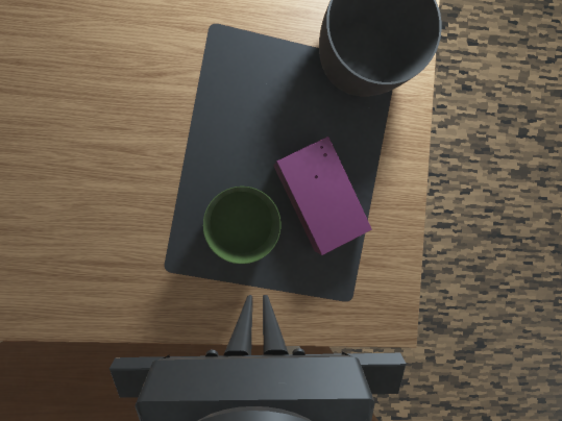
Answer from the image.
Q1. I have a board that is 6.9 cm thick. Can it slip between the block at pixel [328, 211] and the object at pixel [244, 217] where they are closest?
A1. Nope.

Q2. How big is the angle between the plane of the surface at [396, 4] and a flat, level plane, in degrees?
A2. 78°.

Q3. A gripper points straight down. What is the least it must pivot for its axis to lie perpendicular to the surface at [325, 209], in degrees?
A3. 0°.

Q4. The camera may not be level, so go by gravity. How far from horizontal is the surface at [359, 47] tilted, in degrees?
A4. 0°.

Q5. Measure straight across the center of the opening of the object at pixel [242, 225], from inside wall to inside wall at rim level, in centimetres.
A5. 11.4 cm.

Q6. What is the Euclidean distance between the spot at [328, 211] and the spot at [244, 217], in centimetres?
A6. 14.3 cm.

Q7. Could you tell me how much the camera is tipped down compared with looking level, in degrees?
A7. 81°.

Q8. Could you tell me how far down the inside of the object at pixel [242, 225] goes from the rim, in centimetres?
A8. 7.1 cm.

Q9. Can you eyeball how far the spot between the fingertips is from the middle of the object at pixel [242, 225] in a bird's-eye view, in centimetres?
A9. 2.6 cm.

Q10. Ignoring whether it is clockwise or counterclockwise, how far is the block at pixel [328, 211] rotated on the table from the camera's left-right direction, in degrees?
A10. 64°.

